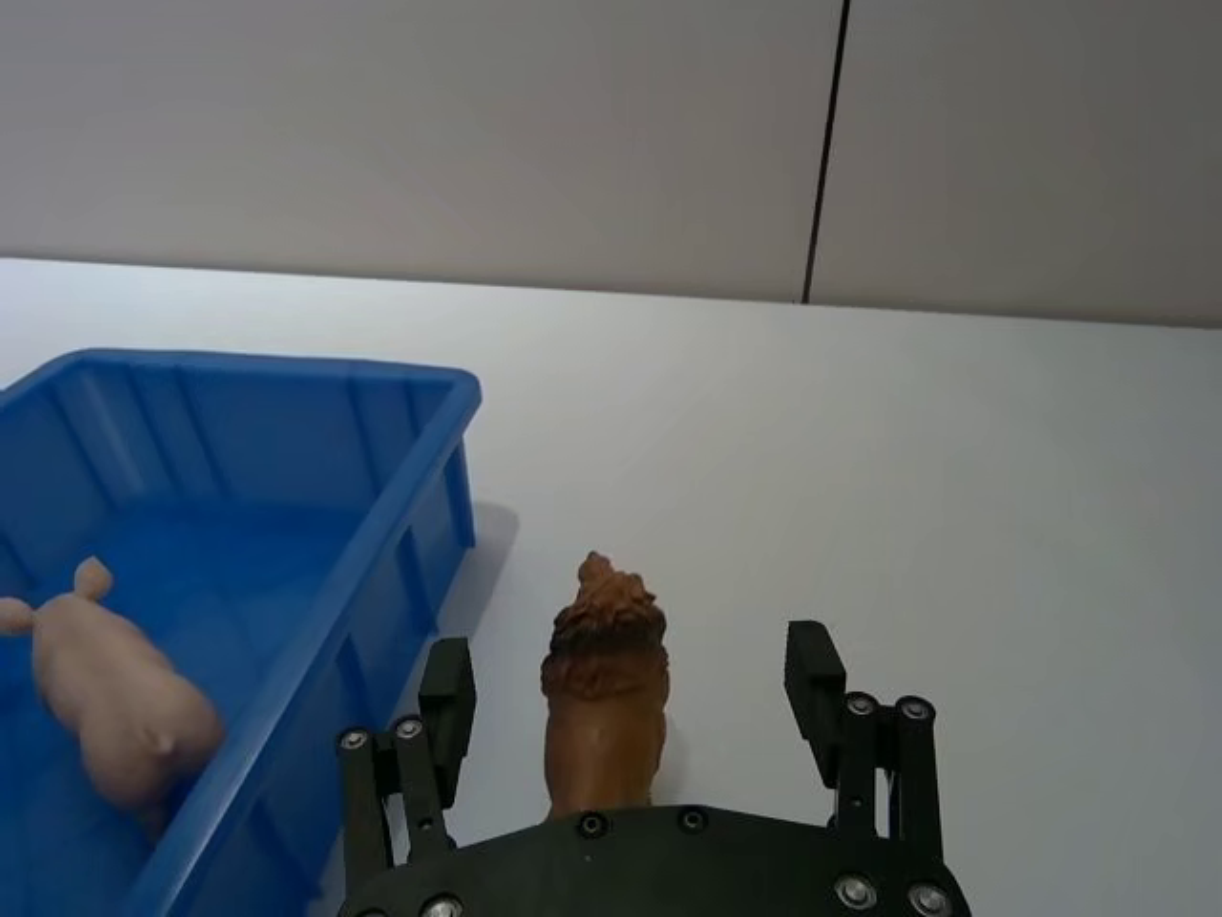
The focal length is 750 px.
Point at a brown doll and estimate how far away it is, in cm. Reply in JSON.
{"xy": [602, 713], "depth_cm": 18.2}
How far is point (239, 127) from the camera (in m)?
0.516
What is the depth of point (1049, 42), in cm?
40.5
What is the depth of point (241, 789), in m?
0.153
